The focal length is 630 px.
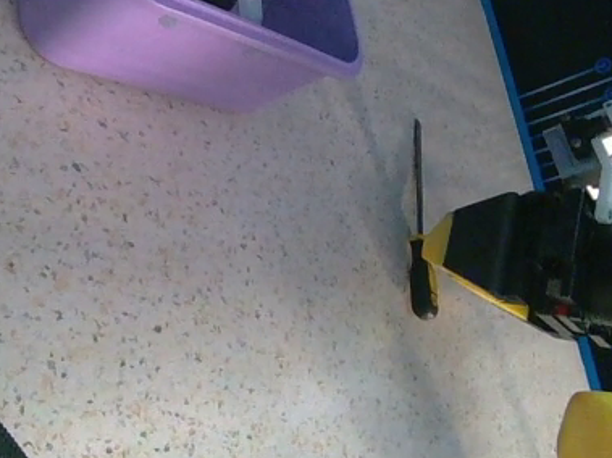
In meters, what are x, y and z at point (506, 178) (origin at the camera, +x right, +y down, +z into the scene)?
(0.198, -0.052, 0.650)

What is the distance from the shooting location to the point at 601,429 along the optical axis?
8.9 cm

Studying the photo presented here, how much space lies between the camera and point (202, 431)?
262 millimetres

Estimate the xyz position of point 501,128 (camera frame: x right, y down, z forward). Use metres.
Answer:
(0.205, -0.108, 0.687)

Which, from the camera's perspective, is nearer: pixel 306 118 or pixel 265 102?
pixel 265 102

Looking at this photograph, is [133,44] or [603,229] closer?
[133,44]

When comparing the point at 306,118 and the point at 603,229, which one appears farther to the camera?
the point at 306,118

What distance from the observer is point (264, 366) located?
30.2 cm

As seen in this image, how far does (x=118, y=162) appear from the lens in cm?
26.3

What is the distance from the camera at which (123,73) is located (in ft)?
0.847

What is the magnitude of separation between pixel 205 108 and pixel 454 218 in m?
0.165

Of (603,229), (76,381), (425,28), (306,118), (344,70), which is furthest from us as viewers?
(425,28)

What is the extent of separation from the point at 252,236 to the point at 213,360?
0.231 feet

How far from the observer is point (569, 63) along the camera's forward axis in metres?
0.768

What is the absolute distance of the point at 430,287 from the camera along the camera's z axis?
0.427 metres

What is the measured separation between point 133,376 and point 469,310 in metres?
0.317

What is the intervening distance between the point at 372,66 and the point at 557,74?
38.8 centimetres

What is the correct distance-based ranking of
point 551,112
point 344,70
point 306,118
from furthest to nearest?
point 551,112 → point 306,118 → point 344,70

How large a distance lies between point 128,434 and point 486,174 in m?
0.464

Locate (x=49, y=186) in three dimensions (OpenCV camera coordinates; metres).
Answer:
(-0.099, -0.016, 0.232)

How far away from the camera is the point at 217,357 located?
0.279 metres

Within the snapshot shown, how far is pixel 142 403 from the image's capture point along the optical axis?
0.242 metres

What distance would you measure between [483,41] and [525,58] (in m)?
0.103
